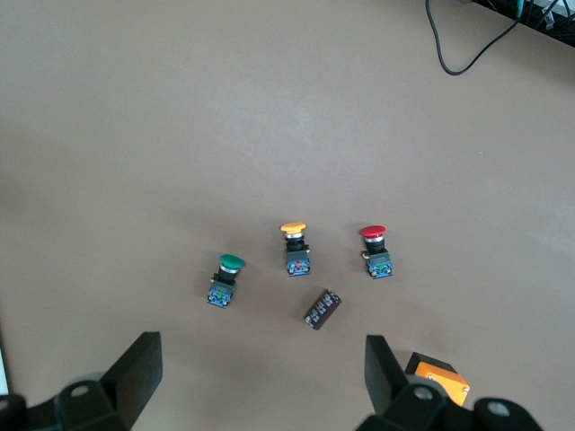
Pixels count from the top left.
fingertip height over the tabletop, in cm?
39.3 cm
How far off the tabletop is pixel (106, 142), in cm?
0.0 cm
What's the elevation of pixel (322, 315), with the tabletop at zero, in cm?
2.8 cm
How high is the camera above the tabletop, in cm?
54.8 cm
